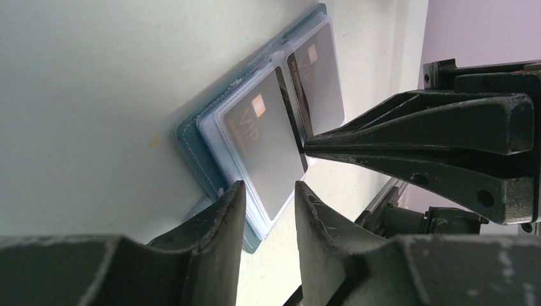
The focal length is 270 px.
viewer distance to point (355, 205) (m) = 0.37
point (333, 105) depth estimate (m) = 0.23
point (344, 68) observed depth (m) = 0.27
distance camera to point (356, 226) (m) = 0.09
